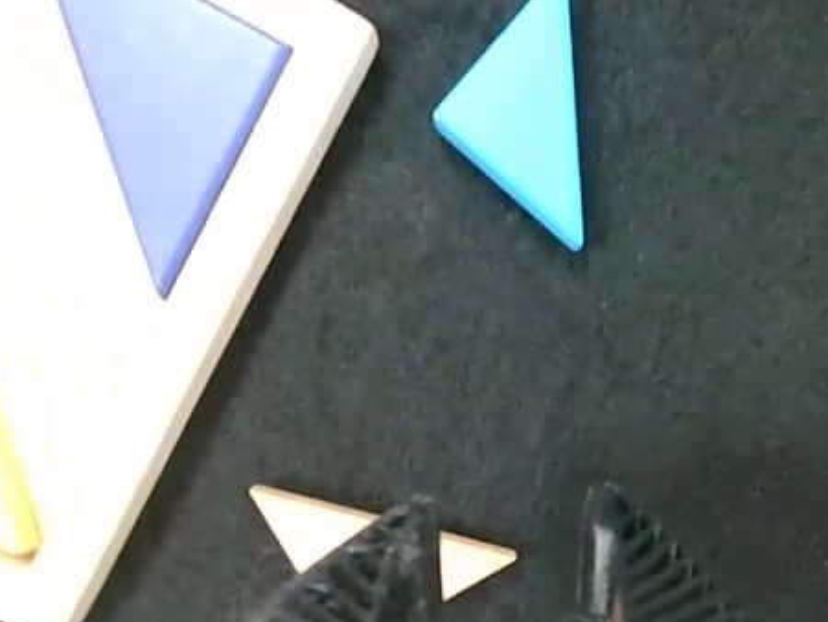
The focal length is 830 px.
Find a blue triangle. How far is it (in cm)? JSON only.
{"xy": [508, 115], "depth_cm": 14.3}
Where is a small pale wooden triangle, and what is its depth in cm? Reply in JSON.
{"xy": [308, 527], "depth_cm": 15.1}
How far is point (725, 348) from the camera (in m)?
0.156
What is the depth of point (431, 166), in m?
0.151
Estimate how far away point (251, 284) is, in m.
0.147
